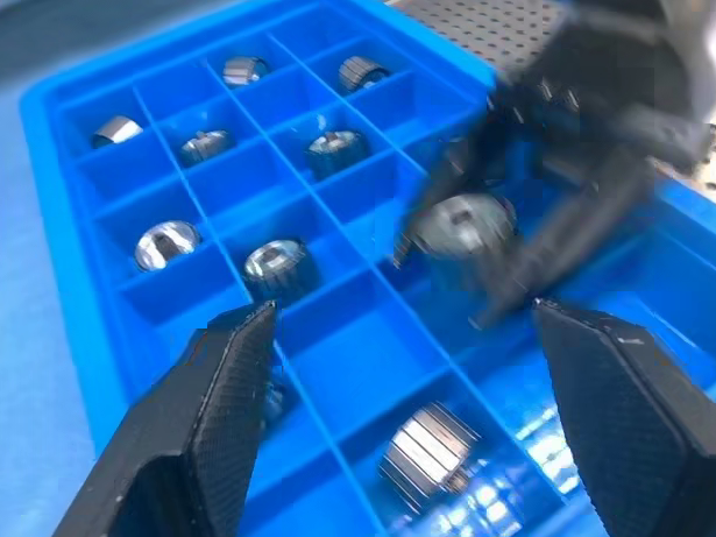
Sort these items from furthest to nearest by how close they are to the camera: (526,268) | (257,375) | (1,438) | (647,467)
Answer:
(1,438) → (526,268) → (257,375) → (647,467)

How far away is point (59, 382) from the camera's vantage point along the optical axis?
231 mm

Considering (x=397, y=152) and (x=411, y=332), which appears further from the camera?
(x=397, y=152)

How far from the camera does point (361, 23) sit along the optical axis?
11.98 inches

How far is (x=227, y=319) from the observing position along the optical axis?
0.288 ft

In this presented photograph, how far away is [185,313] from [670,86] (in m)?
0.217

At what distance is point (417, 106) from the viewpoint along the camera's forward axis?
29.0 centimetres

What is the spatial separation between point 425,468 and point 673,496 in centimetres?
9.7

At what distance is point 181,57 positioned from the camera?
313mm

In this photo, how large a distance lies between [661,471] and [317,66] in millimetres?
299

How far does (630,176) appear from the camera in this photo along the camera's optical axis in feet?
0.461

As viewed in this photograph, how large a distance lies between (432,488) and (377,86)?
0.220 meters

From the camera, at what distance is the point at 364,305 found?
0.685 ft

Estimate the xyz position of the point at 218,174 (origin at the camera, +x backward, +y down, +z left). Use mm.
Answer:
(-256, -53, 79)

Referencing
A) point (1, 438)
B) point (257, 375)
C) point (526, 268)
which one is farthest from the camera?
point (1, 438)

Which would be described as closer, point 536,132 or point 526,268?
point 526,268

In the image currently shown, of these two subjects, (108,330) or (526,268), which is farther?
(108,330)

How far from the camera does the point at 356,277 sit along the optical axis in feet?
0.647

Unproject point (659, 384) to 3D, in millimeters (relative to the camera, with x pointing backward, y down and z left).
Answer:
(-66, 17, -44)

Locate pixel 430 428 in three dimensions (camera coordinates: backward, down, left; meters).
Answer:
(-0.157, 0.056, -0.025)

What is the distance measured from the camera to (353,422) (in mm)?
181

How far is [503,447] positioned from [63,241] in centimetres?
20.7

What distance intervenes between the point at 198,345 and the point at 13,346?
9.52 inches
